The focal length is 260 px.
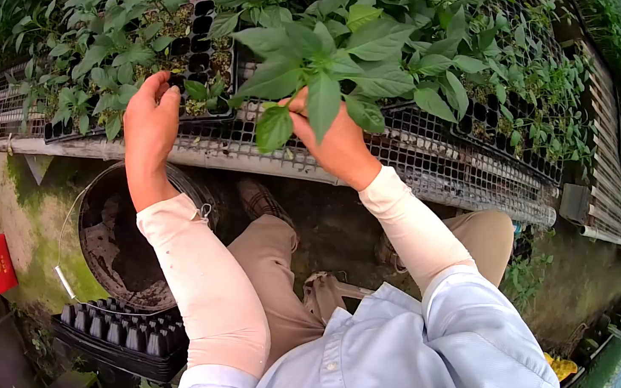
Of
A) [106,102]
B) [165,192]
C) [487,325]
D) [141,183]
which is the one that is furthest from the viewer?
[106,102]

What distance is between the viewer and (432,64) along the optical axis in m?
0.250

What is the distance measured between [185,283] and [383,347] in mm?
208

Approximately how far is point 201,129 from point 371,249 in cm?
64.3

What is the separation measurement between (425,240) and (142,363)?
0.462 m

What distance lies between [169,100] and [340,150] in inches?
8.03

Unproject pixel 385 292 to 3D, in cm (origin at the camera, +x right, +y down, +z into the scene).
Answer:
(15.7, 19.9, 49.3)

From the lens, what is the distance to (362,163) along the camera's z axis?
306 mm

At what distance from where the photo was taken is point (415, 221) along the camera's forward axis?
1.019 ft

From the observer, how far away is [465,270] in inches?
10.54

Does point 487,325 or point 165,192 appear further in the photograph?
point 165,192

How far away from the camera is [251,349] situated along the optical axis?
0.241m

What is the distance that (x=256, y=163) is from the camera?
486 mm

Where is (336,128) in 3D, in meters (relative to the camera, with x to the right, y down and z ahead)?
(0.030, -0.075, 0.291)

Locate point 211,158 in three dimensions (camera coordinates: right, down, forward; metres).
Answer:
(-0.190, -0.069, 0.476)

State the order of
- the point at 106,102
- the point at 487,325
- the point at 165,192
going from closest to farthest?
the point at 487,325 < the point at 165,192 < the point at 106,102

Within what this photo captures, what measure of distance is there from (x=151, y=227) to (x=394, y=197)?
0.894 feet

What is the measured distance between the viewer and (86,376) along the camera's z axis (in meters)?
0.846

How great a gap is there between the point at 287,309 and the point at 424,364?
225 millimetres

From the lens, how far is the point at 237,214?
769mm

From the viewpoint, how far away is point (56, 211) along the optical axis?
692 millimetres

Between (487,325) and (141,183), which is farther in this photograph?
(141,183)

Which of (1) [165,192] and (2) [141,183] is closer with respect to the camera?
(2) [141,183]
